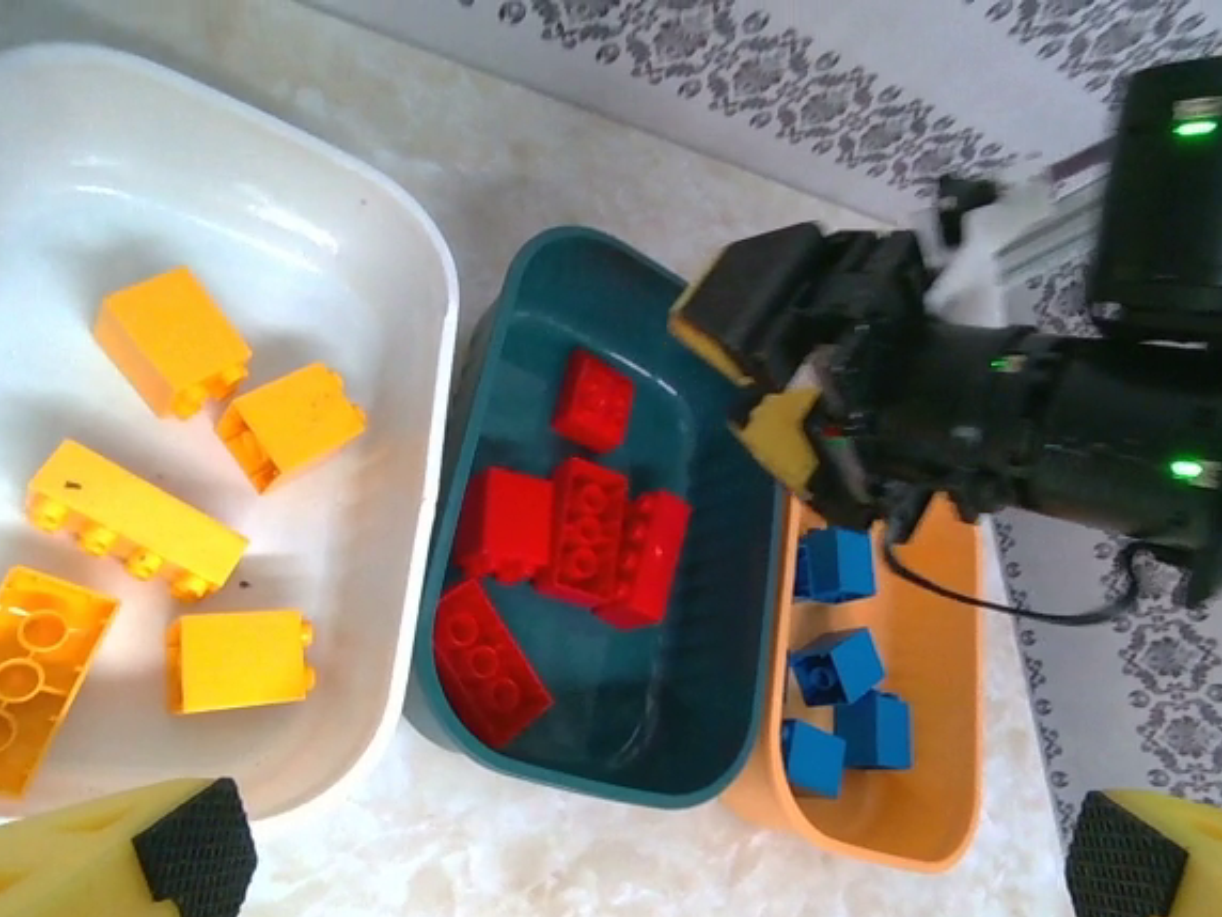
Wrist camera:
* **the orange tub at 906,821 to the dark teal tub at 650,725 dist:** 17.0 centimetres.
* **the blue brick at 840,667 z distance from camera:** 46.2 centimetres.
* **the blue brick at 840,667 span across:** 4.7 centimetres.
